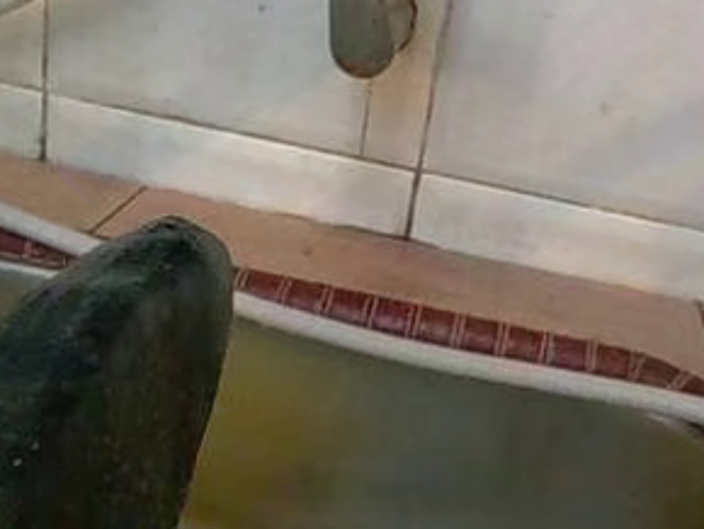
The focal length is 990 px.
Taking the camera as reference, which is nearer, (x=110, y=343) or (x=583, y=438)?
(x=110, y=343)

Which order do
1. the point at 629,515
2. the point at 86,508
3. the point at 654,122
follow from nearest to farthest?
1. the point at 86,508
2. the point at 629,515
3. the point at 654,122

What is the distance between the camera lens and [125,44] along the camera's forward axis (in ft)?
1.584

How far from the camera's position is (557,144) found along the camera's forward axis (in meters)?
0.462

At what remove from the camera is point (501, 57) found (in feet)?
1.476

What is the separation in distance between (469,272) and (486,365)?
77 mm

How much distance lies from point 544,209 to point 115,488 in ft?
1.374

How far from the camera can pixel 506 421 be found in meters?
0.412

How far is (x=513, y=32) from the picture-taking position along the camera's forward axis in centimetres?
44.4

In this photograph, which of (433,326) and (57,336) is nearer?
(57,336)

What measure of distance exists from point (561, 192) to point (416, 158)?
7.4cm

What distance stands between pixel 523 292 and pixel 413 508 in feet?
0.363

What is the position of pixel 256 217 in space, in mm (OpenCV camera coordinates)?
(-47, -24, 492)

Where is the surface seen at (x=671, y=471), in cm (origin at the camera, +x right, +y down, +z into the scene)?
(13.0, 8.4, 38.8)

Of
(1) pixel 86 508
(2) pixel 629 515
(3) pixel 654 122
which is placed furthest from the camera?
(3) pixel 654 122

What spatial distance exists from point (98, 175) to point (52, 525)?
46.2cm

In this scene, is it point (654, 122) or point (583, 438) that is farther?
point (654, 122)

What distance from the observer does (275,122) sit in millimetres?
485

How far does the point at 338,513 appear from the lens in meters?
0.449

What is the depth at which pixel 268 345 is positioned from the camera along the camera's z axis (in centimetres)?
42.2

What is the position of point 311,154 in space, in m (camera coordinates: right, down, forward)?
(-0.019, -0.056, 0.487)

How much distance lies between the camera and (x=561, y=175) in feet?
1.533

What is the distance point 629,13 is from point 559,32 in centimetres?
3.3
